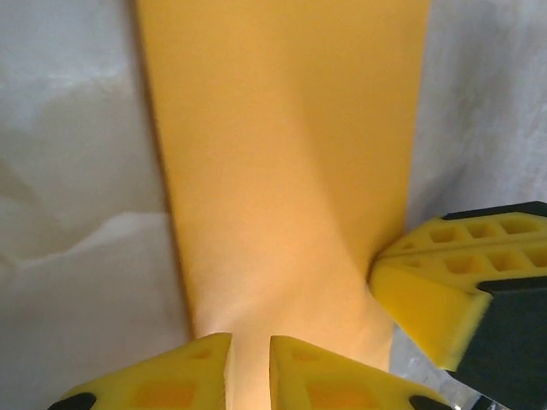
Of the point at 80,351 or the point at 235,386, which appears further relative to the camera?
the point at 235,386

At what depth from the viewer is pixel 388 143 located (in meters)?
0.132

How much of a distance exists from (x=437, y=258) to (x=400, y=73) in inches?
2.46

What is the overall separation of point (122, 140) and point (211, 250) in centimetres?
3.3

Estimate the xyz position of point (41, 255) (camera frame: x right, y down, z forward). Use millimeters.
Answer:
(-38, 8, 63)

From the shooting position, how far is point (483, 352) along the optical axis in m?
0.127

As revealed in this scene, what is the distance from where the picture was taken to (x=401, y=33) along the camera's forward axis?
0.391 ft

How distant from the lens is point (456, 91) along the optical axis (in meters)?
0.159

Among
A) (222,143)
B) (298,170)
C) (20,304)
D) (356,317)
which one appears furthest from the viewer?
(356,317)

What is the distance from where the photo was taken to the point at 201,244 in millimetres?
86

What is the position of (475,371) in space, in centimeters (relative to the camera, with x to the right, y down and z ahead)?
(6.5, 5.4, 13.0)

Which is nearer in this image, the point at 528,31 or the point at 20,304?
the point at 20,304

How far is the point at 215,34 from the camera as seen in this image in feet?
0.243

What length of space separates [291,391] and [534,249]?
0.105m

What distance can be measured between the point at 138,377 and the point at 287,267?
5.3cm

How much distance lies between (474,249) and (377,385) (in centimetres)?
8.7

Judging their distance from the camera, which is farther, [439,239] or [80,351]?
[439,239]

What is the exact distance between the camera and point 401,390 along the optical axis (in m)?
0.067

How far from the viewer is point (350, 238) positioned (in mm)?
132

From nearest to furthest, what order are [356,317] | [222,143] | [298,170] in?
1. [222,143]
2. [298,170]
3. [356,317]

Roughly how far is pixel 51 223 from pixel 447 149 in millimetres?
154

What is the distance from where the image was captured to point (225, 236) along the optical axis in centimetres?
9.1

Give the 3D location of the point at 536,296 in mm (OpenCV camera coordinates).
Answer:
(74, 26, 115)
